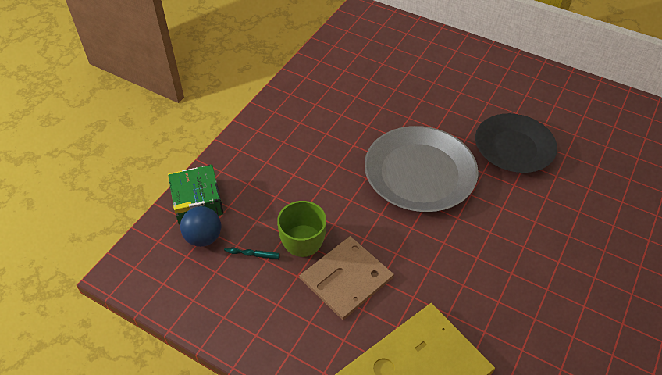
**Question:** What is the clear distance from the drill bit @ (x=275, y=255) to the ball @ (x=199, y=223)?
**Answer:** 2.0 centimeters.

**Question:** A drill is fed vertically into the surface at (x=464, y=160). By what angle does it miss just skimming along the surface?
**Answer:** 62 deg.

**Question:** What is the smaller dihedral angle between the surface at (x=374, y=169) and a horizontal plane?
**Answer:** 28 deg.

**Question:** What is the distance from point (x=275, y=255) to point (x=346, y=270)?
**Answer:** 12.0 centimeters.

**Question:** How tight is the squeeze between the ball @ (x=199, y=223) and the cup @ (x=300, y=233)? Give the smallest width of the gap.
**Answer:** 9.6 centimeters.

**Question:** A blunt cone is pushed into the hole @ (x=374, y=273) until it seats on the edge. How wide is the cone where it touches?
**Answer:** 1.3 centimeters.

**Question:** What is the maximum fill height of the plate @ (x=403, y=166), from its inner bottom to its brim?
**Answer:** 1.6 centimeters.

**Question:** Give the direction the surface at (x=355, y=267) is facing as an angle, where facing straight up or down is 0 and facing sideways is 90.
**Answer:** 0 deg.

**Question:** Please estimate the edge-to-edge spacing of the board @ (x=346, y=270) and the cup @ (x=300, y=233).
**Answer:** 1.6 centimeters.

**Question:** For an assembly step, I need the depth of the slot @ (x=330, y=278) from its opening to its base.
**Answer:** 0.5 centimeters.

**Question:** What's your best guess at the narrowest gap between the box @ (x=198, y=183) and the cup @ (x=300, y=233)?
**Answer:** 11.0 centimeters.

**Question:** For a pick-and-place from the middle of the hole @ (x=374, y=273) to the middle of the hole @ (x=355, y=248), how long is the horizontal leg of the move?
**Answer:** 5.7 centimeters.

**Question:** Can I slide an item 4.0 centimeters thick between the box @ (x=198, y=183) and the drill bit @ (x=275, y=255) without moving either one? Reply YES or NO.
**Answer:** YES.

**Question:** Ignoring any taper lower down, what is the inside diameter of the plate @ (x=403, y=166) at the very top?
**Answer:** 19.9 centimeters.

